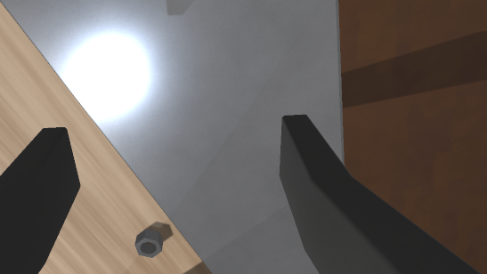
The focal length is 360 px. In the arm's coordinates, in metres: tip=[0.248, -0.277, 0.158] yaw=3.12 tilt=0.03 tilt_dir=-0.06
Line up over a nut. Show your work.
Nut: at (149, 247)
Where the gripper would land: (189, 60)
Offset right in the image ≈ -0.036 m
Offset up in the image ≈ -0.131 m
Image right, in the arm's axes = (cos(yaw), sin(yaw)) = (cos(3.12), sin(3.12)) = (-1.000, 0.022)
Image up, in the arm's axes = (-sin(yaw), cos(yaw)) = (-0.022, -1.000)
Move = offset right * image right + offset up * image up = -0.036 * (-1.000, 0.022) + (-0.131) * (-0.022, -1.000) = (0.039, 0.130) m
Goal = tip + move = (0.248, -0.277) + (0.039, 0.130) = (0.287, -0.147) m
Length of the move = sqrt(0.039^2 + 0.130^2) = 0.136 m
Already lined up (within 0.02 m)? 0.136 >= 0.02, so no
